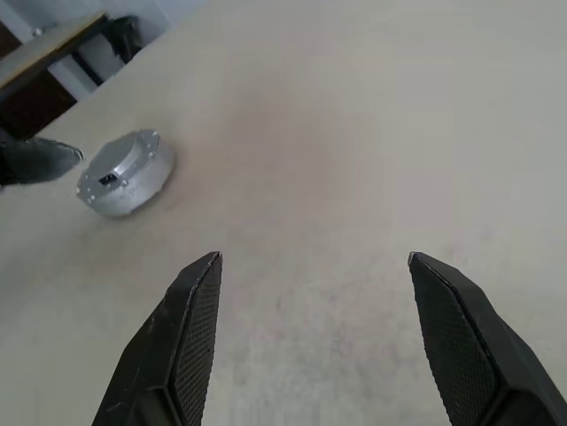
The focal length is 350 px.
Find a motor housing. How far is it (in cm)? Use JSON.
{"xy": [124, 173], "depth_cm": 28.8}
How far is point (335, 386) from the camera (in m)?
0.153
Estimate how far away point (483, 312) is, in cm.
7.2
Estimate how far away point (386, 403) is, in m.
0.140
